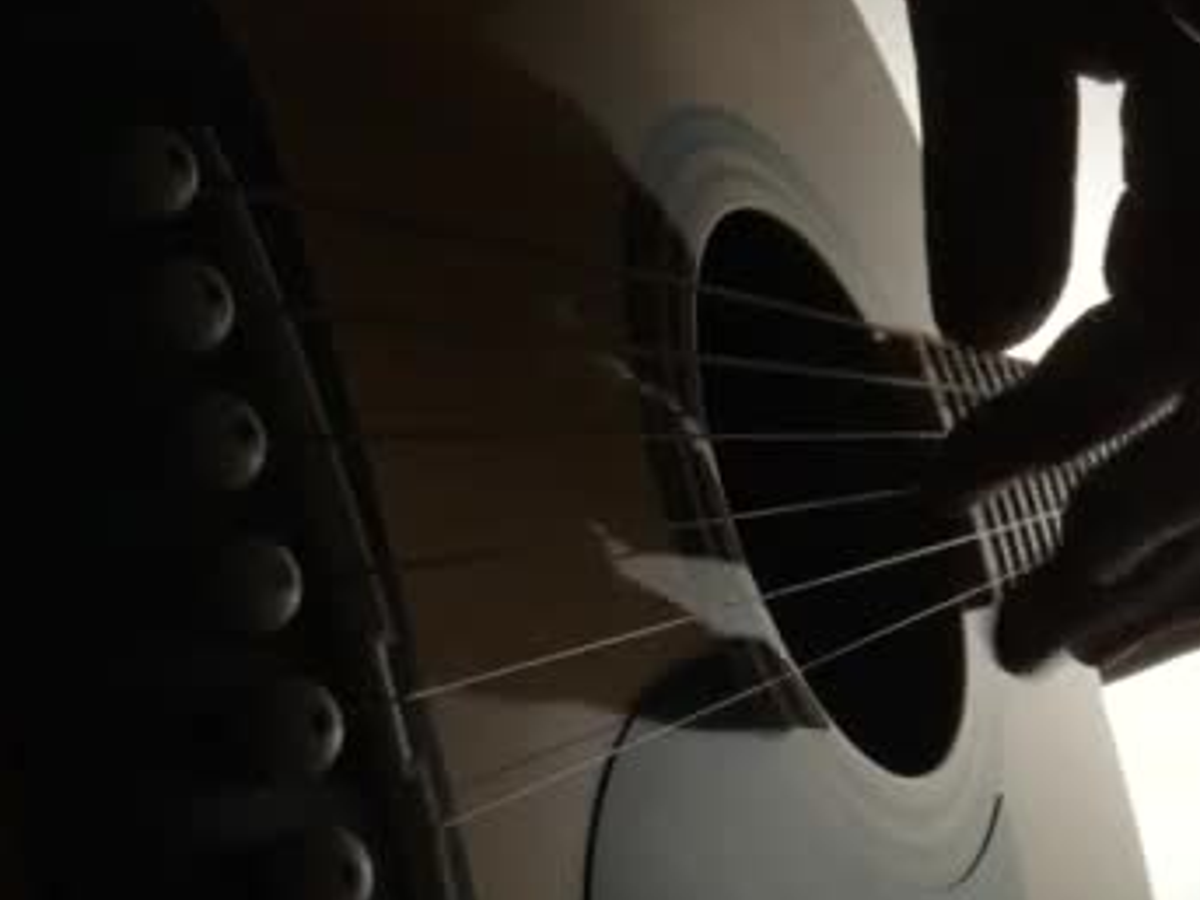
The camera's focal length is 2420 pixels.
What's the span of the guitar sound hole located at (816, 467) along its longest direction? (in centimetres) 9.8
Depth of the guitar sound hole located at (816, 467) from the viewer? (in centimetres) 40.7
